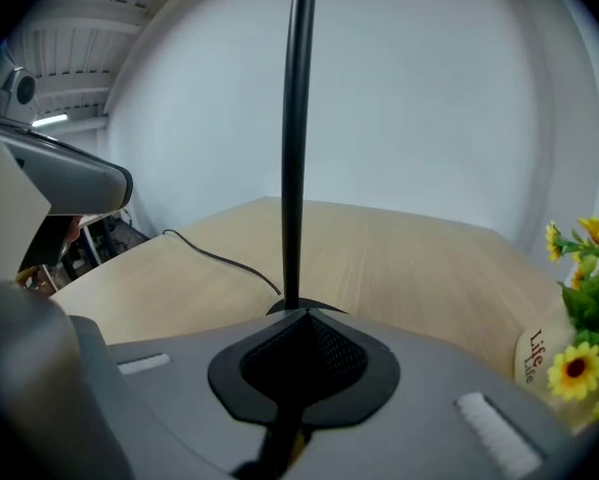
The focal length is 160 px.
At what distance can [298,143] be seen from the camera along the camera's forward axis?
63 mm

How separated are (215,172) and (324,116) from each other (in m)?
0.619

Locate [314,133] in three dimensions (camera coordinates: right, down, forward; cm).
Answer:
(5.1, -38.4, 49.8)

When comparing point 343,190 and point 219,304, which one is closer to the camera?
point 219,304

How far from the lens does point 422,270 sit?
0.202m

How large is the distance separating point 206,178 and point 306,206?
67.5 cm

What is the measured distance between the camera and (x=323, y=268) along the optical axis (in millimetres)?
217

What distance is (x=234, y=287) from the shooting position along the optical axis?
0.584 ft

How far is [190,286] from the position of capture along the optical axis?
174 mm

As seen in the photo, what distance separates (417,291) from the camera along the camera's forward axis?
165 mm

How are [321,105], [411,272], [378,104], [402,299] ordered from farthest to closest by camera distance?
[321,105]
[378,104]
[411,272]
[402,299]

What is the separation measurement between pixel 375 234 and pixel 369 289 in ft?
0.586

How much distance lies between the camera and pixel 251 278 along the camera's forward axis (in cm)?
19.4

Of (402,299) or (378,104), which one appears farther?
(378,104)

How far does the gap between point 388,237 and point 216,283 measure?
32.2 centimetres

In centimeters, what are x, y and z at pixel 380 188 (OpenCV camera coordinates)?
(28.0, -17.7, 49.1)

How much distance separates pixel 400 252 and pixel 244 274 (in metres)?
0.260

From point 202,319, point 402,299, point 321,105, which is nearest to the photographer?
point 202,319

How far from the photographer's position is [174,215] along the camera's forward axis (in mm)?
1127

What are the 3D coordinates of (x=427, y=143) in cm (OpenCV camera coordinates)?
(41.2, -31.0, 36.2)

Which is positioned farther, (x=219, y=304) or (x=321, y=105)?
(x=321, y=105)

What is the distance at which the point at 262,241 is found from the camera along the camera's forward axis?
289 mm

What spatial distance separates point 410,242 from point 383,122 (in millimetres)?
405
